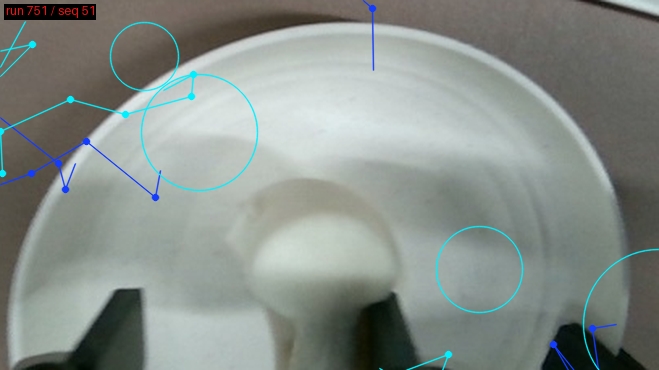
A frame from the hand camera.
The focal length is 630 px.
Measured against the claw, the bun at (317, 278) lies right.
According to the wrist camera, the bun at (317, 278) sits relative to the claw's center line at 0.9 inches up.
